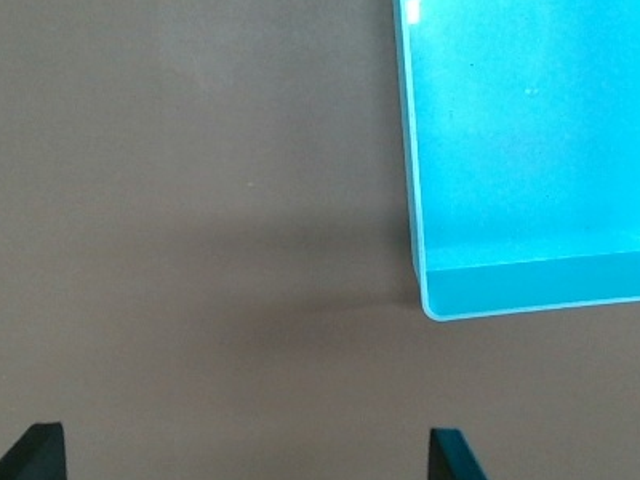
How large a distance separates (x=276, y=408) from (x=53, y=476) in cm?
45.2

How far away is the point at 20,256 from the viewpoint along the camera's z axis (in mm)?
548

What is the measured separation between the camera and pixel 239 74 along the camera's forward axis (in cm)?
52.0

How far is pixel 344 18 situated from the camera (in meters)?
0.51

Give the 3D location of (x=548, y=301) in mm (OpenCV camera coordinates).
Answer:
(170, 46, 472)

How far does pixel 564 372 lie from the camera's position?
581 millimetres

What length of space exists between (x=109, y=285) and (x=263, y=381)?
0.17 meters

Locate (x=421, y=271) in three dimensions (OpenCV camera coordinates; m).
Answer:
(0.074, 0.022, 0.458)

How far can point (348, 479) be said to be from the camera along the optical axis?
59.9cm

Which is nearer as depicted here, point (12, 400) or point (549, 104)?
point (549, 104)

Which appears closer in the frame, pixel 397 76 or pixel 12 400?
pixel 397 76

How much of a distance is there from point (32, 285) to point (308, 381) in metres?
0.27

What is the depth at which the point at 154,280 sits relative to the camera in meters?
0.56

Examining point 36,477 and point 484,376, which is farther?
point 484,376

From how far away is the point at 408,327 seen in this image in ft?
1.87

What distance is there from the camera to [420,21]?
1.691 feet

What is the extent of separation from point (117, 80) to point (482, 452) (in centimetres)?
47.4

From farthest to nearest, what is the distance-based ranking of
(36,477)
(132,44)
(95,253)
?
(95,253) → (132,44) → (36,477)

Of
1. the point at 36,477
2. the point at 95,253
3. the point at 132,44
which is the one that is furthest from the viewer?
the point at 95,253

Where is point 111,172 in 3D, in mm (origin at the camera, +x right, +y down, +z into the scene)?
(-184, -60, 534)

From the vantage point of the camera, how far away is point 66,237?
0.55m

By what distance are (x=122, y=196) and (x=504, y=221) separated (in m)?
0.34
